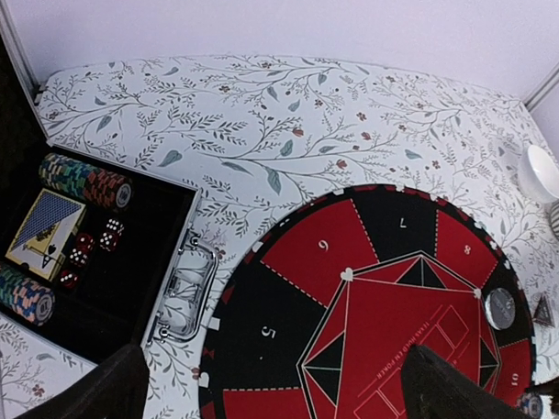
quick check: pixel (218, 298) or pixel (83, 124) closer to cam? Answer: pixel (218, 298)
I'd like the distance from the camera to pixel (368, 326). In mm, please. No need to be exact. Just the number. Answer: 318
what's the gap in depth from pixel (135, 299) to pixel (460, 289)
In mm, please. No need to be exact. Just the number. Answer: 83
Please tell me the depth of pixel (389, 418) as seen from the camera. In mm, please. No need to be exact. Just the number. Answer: 274
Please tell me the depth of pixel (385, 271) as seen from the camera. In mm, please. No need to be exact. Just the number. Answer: 352
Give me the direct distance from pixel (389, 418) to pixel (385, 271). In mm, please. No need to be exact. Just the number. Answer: 172
